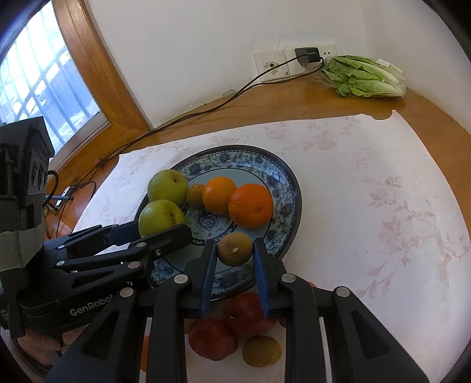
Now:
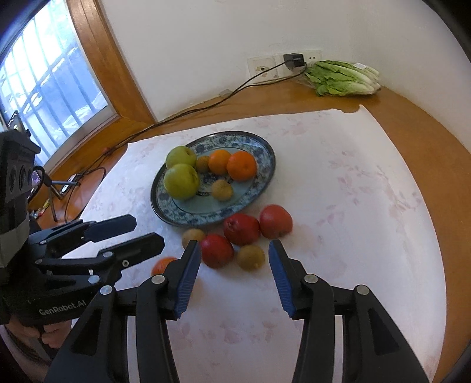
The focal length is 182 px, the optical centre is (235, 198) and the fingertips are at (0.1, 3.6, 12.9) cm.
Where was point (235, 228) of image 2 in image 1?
[239, 320]
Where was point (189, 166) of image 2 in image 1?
[170, 204]
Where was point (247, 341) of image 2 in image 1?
out of view
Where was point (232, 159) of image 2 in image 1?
[237, 197]
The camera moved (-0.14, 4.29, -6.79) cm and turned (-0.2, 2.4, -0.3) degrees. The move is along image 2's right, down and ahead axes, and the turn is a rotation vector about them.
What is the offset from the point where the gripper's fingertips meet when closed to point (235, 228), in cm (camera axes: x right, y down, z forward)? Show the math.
Match in image 1: (239, 320)
Lens distortion: too large to triangulate
Depth ≈ 15.4 cm
Right of the camera = (x − centre x) × depth ÷ focal length = (235 − 235) × 15.4 ÷ 182 = 0.0 cm
Down from the camera = (y − centre y) × depth ÷ focal length = (228 − 198) × 15.4 ÷ 182 = 2.5 cm
From the fingertips = (right, down, depth) − fingertips = (0.0, 2.5, 15.4) − (0.1, 3.6, 12.9) = (-0.1, -1.1, 2.5) cm
Between the fingers? no
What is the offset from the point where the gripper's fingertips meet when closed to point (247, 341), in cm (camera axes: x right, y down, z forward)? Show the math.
Match in image 1: out of view, so can't triangulate
Depth ≈ 11.5 cm
Right of the camera ≈ 0.9 cm
Down from the camera ≈ 11.7 cm
From the fingertips = (right, down, depth) − fingertips = (0.9, 11.7, 11.5) − (0.1, 3.6, 12.9) = (0.8, 8.1, -1.4) cm
Between the fingers? no
